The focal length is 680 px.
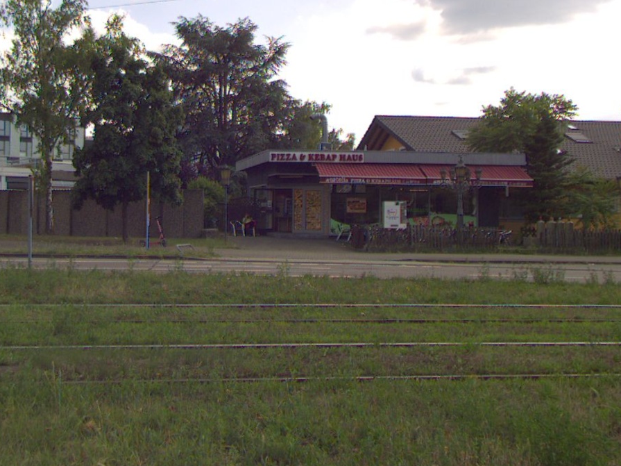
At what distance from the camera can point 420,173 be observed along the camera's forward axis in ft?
103

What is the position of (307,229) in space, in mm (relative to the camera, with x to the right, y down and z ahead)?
(-204, -169, 32825)

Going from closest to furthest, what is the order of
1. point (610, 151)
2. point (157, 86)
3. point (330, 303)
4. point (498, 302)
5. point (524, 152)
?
point (330, 303) < point (498, 302) < point (157, 86) < point (524, 152) < point (610, 151)

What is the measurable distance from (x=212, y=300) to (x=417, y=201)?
103ft

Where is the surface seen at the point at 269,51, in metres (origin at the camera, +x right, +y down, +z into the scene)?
(-3.62, -15.40, 60.19)

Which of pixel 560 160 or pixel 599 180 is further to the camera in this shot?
pixel 560 160

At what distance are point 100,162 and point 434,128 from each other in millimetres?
22489

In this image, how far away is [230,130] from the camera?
182 feet

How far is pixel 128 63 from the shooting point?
1095 inches

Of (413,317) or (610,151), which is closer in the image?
(413,317)

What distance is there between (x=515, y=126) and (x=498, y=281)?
22186mm

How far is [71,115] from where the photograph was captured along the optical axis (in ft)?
96.1

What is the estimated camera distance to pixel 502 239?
3164 cm

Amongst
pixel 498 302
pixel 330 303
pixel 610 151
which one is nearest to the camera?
pixel 330 303

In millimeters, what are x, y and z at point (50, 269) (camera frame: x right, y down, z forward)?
(-4311, 610, 10896)

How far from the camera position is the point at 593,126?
153 feet

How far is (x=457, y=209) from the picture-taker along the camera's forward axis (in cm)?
3417

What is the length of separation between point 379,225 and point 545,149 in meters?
10.1

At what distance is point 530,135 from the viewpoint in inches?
1330

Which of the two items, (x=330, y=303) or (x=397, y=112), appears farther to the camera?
(x=397, y=112)

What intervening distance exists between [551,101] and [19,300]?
30.6 metres

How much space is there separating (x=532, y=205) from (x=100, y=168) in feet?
63.7

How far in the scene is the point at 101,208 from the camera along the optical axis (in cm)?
3322
